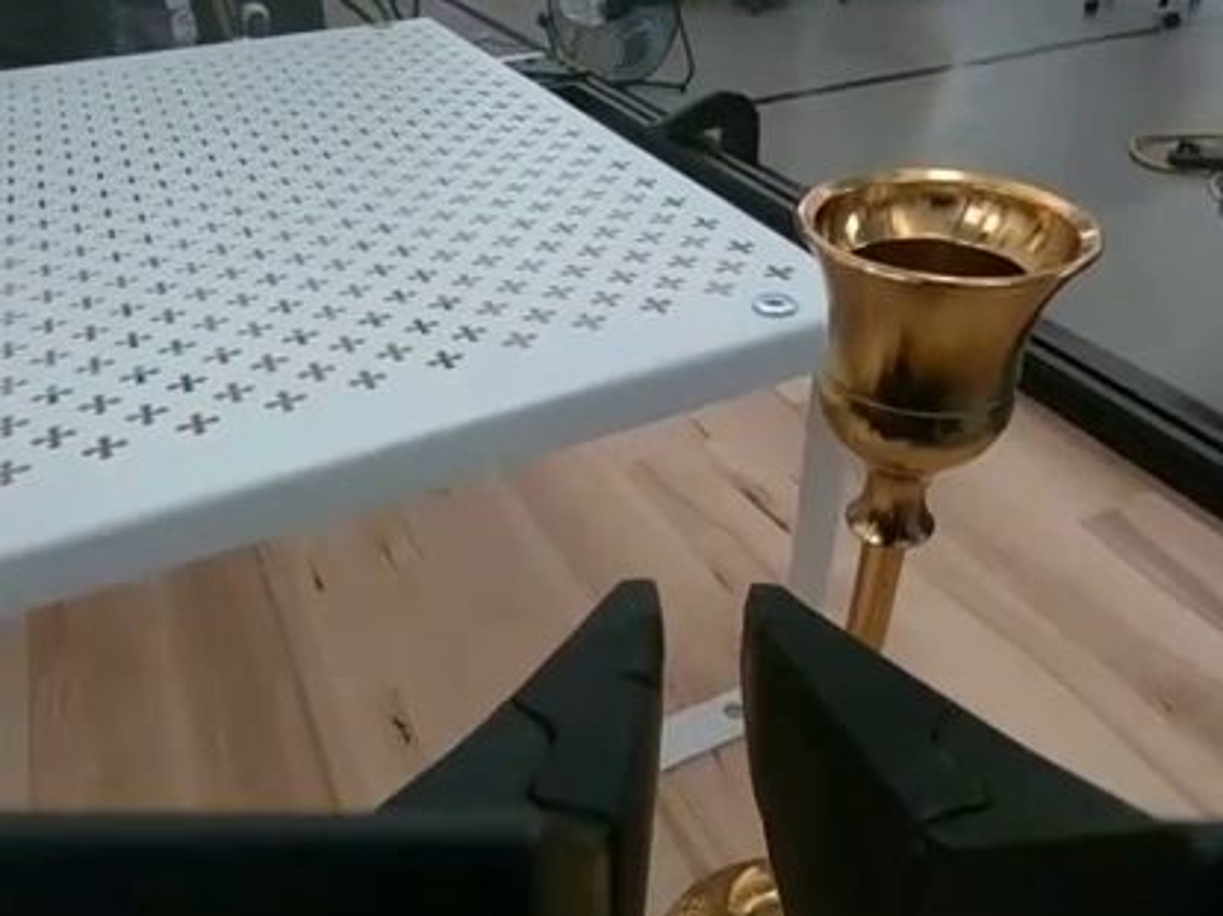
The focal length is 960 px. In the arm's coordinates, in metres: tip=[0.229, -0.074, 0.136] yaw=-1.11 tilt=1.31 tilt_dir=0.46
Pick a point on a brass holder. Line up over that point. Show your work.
Brass holder: pixel (920, 366)
Going straight down, the gripper lands at: (694, 719)
Error right in the picture ~ 0.024 m
Error up in the picture ~ 0.012 m
Picture right, in the arm's axes = (cos(yaw), sin(yaw)) = (cos(-1.11), sin(-1.11)) = (0.445, -0.896)
Picture up, in the arm's axes = (-sin(yaw), cos(yaw)) = (0.896, 0.445)
Move = error right * picture right + error up * picture up = 0.024 * (0.445, -0.896) + 0.012 * (0.896, 0.445) = (0.021, -0.016) m
Target = tip + move = (0.229, -0.074) + (0.021, -0.016) = (0.250, -0.090) m
Distance to move = sqrt(0.021**2 + (-0.016)**2) = 0.026 m
Lined up to begin with (within 0.02 m)? 0.026 >= 0.02, so no
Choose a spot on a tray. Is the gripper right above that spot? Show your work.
Tray: pixel (228, 248)
Going straight down, the gripper lands at: (694, 719)
Error right in the picture ~ -0.104 m
Error up in the picture ~ 0.140 m
Picture right, in the arm's axes = (cos(yaw), sin(yaw)) = (cos(-1.11), sin(-1.11)) = (0.445, -0.896)
Picture up, in the arm's axes = (-sin(yaw), cos(yaw)) = (0.896, 0.445)
Move = error right * picture right + error up * picture up = -0.104 * (0.445, -0.896) + 0.140 * (0.896, 0.445) = (0.079, 0.155) m
Target = tip + move = (0.229, -0.074) + (0.079, 0.155) = (0.308, 0.081) m
Distance to move = sqrt(0.079**2 + 0.155**2) = 0.174 m
Lined up (within 0.02 m)? 0.174 >= 0.02, so no
